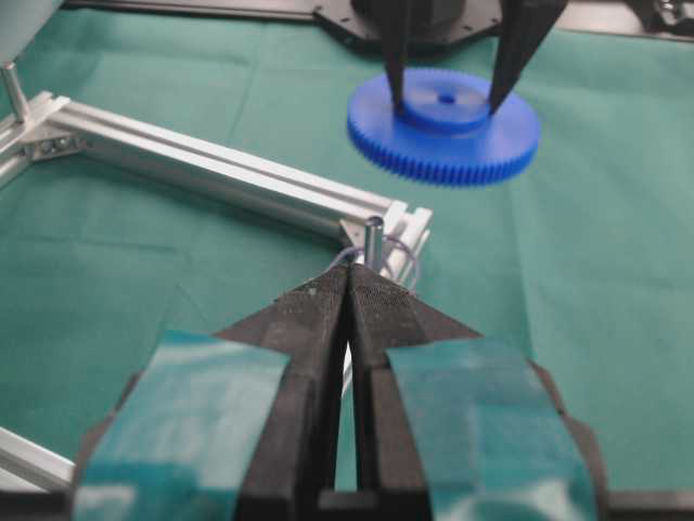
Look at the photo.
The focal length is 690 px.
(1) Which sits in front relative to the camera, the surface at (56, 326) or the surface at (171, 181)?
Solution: The surface at (56, 326).
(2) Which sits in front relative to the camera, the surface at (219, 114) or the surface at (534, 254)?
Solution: The surface at (534, 254).
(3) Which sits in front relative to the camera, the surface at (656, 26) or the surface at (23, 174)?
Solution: The surface at (23, 174).
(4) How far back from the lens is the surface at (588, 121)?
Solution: 50.1 cm.
